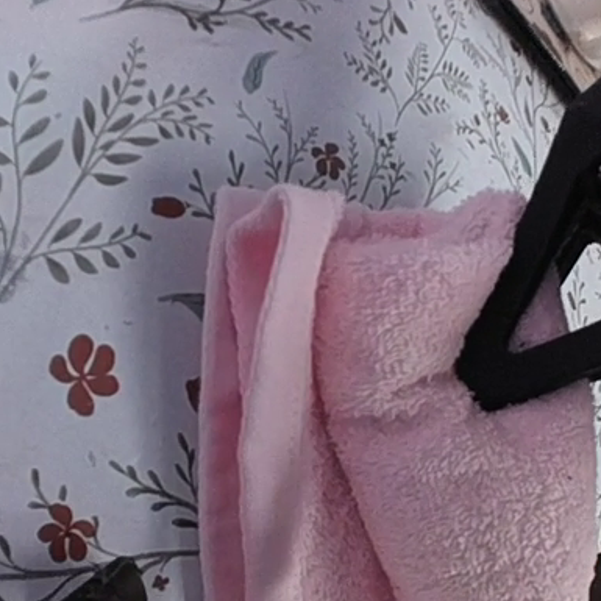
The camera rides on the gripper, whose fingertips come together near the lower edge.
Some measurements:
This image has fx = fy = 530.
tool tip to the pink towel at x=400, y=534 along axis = 19 mm
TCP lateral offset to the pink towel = right: 7 mm
